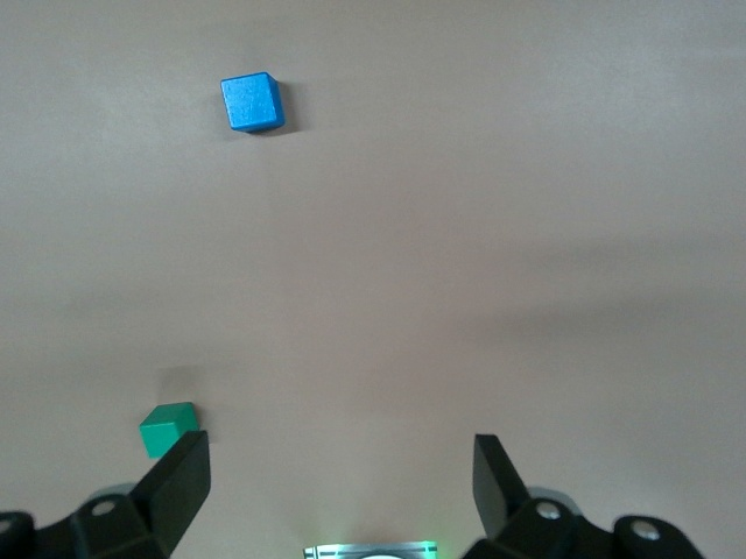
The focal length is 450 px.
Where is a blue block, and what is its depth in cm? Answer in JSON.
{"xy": [250, 96], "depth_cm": 45.7}
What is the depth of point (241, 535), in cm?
66.7
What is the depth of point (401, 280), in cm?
55.7
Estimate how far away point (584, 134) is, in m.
0.508
